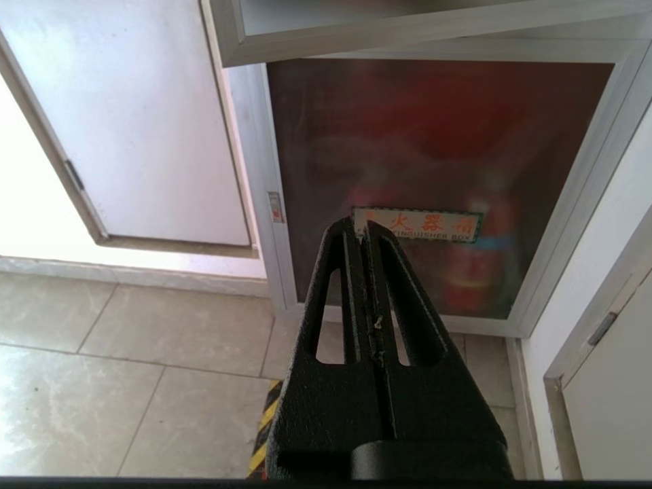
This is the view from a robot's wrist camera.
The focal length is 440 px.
Compute the norm of the vector from the red label @ (418, 224) to the spot at pixel (648, 390). approximately 0.484 meters
Compute the norm of the vector from the spot at pixel (98, 50) to the spot at pixel (138, 151). approximately 0.268 meters
Compute the norm of the vector from the spot at pixel (500, 391) to the spot at pixel (278, 244). approximately 0.736 meters
Compute the norm of the vector from the spot at pixel (158, 420) to the spot at pixel (597, 256). approximately 1.143 meters
